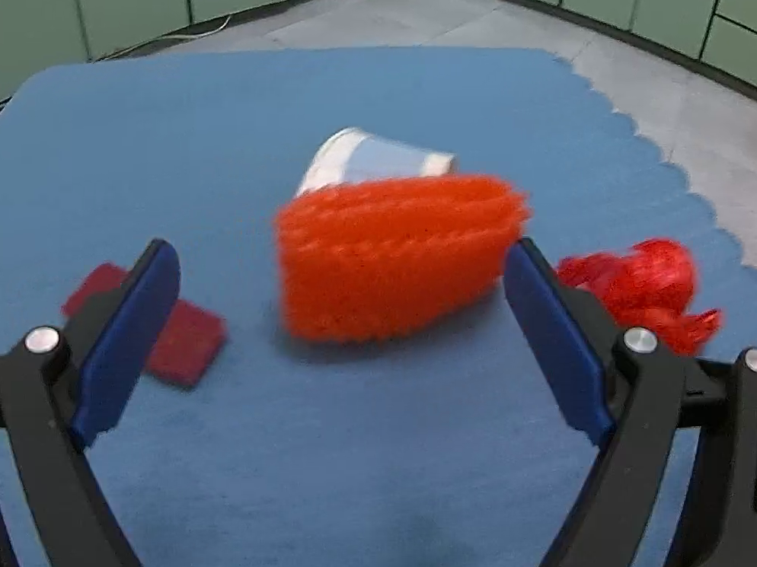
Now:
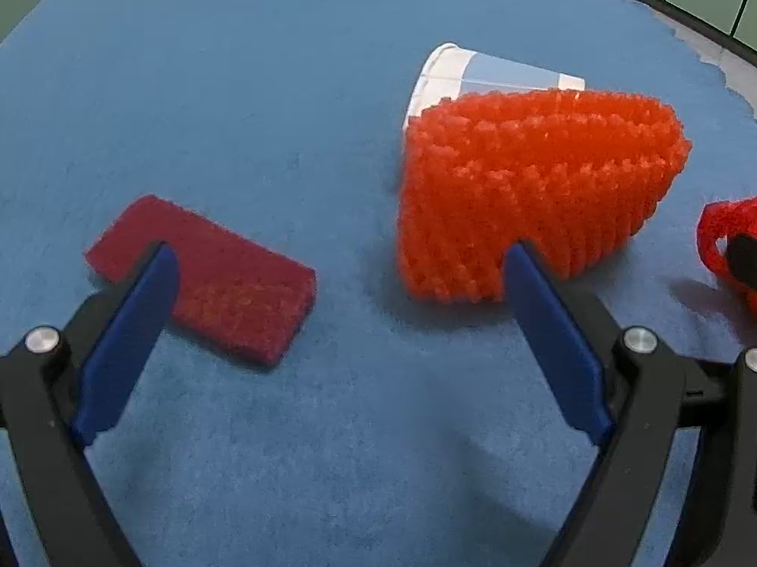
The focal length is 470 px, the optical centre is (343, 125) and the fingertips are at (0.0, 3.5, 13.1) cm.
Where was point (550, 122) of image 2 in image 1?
[381, 206]
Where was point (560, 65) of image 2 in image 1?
[440, 144]
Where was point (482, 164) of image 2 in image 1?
[321, 243]
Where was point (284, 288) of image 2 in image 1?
[201, 331]
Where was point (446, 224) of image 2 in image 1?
[303, 285]
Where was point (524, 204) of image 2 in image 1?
[363, 272]
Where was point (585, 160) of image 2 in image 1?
[410, 236]
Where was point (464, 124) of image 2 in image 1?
[312, 211]
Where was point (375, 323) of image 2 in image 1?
[272, 358]
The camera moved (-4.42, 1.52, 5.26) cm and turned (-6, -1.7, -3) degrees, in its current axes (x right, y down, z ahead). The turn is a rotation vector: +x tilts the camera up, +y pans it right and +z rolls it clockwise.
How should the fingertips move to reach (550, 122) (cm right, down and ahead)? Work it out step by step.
Same point in image 1: (381, 206)
Lens distortion: too large to triangulate
Depth by eye ≈ 13.5 cm
Right of the camera ≈ 6.4 cm
Down from the camera ≈ -0.1 cm
Offset = (right, down, depth) - fingertips = (6.4, -0.1, 13.5) - (0.0, 3.5, 13.1) = (6.4, -3.6, 0.4) cm
Between the fingers? no
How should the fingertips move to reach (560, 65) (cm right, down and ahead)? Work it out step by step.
Same point in image 1: (440, 144)
Lens distortion: too large to triangulate
Depth by eye ≈ 28.8 cm
Right of the camera ≈ 14.5 cm
Down from the camera ≈ -4.0 cm
Offset = (right, down, depth) - fingertips = (14.5, -4.0, 28.8) - (0.0, 3.5, 13.1) = (14.5, -7.5, 15.7) cm
Between the fingers? no
